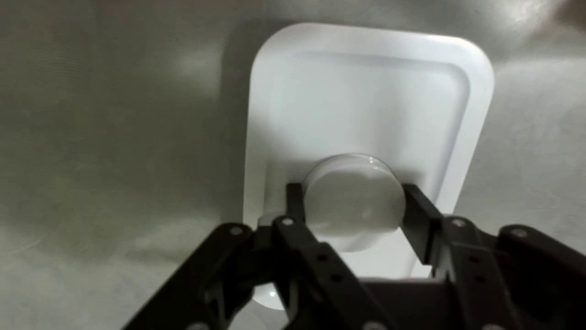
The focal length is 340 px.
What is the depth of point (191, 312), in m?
0.08
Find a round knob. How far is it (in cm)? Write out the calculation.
Position in the image: (352, 206)
Edge pixels: (325, 159), (377, 240)
Size in pixels = sqrt((377 - 325)**2 + (240 - 159)**2) = 96 px
Physical size ~ 4.9 cm
Depth = focal length * physical size / size in pixels = 340 * 4.9 / 96 = 17.4 cm
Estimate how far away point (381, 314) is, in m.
0.07
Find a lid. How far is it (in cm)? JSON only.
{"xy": [361, 105], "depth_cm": 16.2}
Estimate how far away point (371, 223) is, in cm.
16.8
